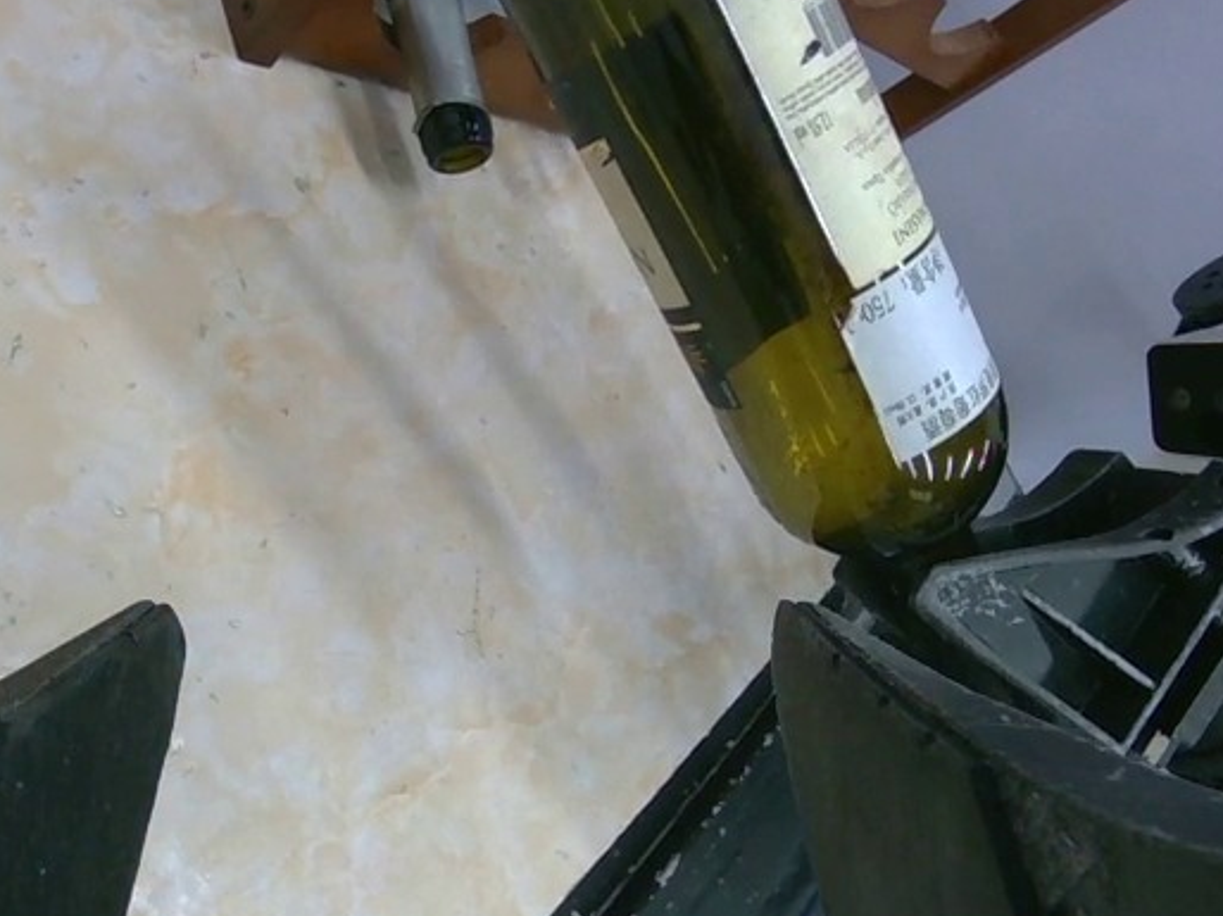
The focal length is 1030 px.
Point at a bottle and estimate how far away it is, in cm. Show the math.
Position in the image: (676, 17)
Endpoints: (640, 268), (895, 139)
Size in pixels = sqrt((895 - 640)^2 + (268 - 139)^2) = 286 px
Real size: about 7.0 cm
Distance from the camera = focal length * real size / size in pixels = 1030 * 7.0 / 286 = 25.2 cm
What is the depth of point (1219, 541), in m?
0.31
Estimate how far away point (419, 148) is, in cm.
43.7
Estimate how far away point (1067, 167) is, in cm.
67.9
